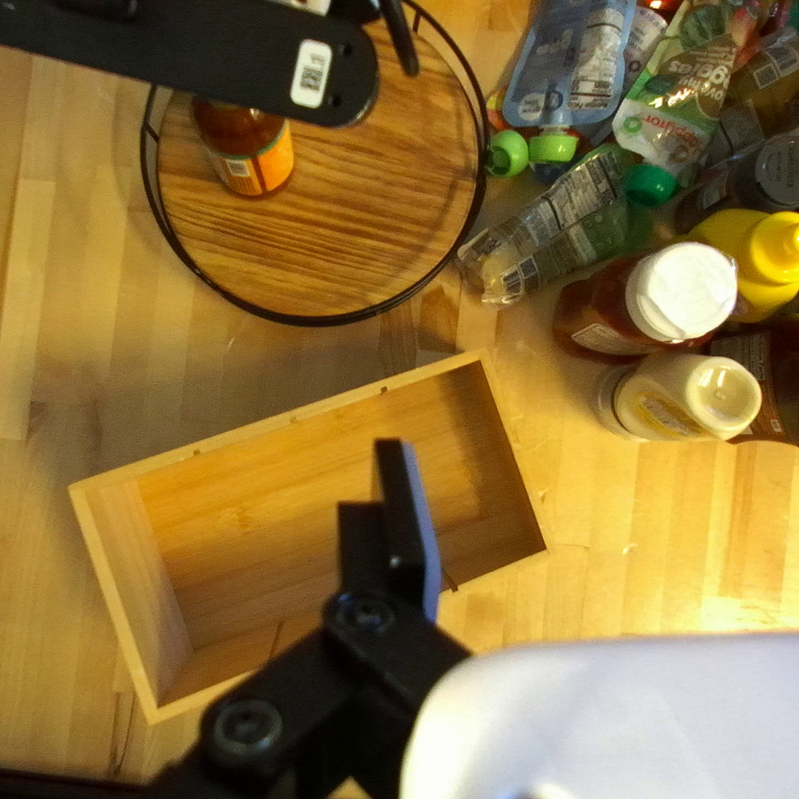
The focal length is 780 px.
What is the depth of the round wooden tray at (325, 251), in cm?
55.3
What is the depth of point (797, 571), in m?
0.564
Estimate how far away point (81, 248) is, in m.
0.579
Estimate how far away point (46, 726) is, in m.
0.574
